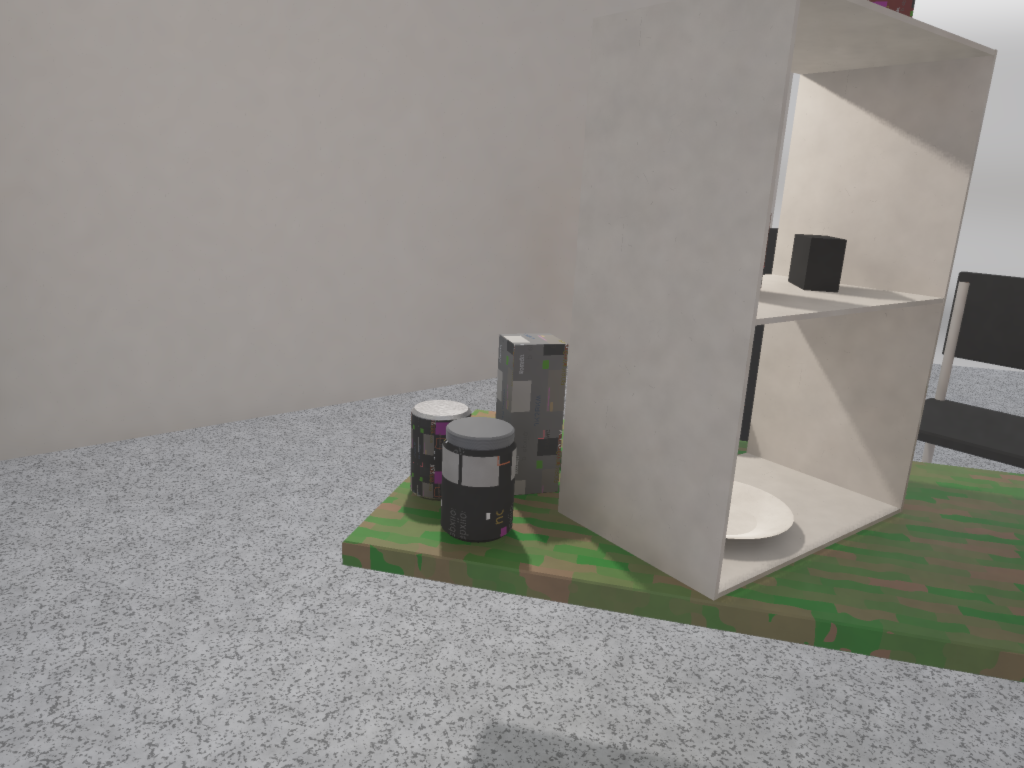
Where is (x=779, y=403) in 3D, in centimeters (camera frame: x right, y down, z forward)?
(38.7, 2.8, 104.5)

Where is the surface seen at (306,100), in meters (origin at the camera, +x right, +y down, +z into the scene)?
(-0.848, -1.170, 2.981)

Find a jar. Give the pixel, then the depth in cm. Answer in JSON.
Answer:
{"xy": [478, 479], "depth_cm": 76.5}

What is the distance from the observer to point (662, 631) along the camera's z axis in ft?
5.766

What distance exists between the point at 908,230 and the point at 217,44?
2.662 meters

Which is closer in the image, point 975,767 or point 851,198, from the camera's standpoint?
point 851,198

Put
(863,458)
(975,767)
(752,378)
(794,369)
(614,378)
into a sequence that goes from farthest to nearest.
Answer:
1. (752,378)
2. (975,767)
3. (794,369)
4. (863,458)
5. (614,378)

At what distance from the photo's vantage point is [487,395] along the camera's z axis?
367.4 centimetres

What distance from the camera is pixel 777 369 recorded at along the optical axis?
1.040 m

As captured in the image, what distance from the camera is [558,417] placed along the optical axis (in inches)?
35.66

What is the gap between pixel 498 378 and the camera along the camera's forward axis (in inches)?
36.73

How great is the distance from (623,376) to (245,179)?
2.571m

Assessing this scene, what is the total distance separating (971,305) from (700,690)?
1419mm

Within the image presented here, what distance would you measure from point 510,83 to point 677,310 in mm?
3277

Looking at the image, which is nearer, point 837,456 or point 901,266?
point 901,266

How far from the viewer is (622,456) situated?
0.777m

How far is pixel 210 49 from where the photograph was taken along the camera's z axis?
106.41 inches

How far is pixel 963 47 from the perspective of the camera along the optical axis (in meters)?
0.754
